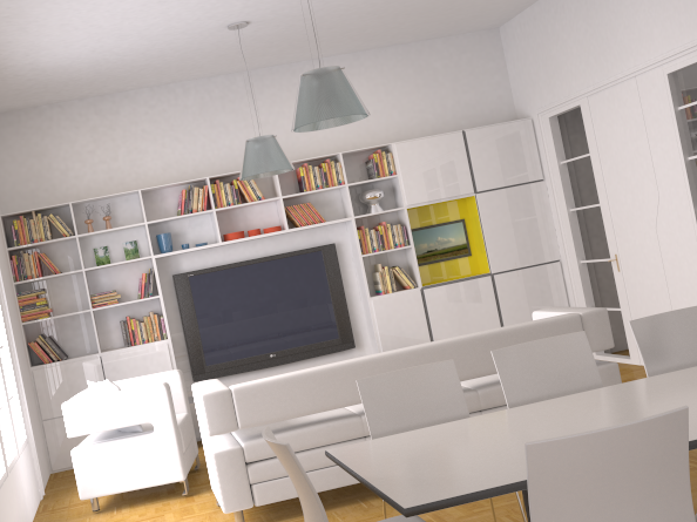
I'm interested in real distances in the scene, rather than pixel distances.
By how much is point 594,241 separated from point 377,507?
5.31 m

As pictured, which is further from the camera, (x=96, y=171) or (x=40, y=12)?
(x=96, y=171)

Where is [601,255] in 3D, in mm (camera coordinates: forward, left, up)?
(10675, -2521, 58)

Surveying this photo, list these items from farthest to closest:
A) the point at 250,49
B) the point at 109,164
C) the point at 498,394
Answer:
the point at 109,164, the point at 250,49, the point at 498,394

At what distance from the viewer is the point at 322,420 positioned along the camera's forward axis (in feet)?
21.0

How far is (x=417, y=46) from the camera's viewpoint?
10893 millimetres

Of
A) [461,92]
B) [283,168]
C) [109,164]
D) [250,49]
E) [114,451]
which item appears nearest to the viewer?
[114,451]

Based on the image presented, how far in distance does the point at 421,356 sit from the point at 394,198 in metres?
4.43

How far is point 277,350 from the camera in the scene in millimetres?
10297

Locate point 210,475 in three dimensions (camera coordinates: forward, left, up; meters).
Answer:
(6.70, 0.89, -1.39)

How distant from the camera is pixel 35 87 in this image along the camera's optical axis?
9.15 meters

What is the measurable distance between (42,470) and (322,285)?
3.25 m

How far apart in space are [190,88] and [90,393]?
3.82m

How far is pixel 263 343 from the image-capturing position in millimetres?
10261

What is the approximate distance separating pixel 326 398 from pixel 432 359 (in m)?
0.70

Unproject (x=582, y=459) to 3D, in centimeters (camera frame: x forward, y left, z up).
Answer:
(284, -62, -53)

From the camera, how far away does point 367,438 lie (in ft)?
20.9

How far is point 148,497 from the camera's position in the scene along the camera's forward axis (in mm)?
7639

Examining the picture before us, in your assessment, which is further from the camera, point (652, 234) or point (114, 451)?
point (652, 234)

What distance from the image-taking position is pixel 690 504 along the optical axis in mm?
2996

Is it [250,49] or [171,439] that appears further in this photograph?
[250,49]

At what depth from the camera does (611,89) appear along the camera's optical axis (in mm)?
9093

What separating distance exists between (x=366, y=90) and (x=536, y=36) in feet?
5.75
